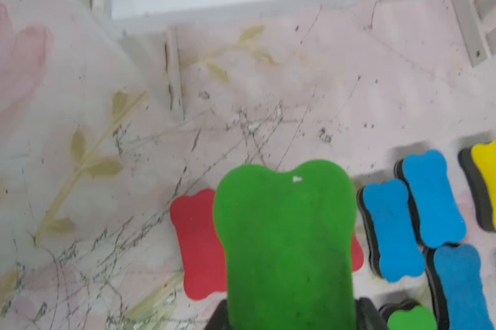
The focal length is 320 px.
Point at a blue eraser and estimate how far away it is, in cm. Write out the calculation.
Location: (397, 259)
Edges: (366, 237), (412, 226)
Apparent size = √((412 - 366)² + (237 - 226)²) = 47 px
Real size ≈ 3.6 cm
Depth = focal length · real size / apparent size = 320 · 3.6 / 47 = 24.5 cm
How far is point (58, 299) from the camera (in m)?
0.24
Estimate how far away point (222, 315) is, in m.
0.09
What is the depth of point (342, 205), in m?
0.08
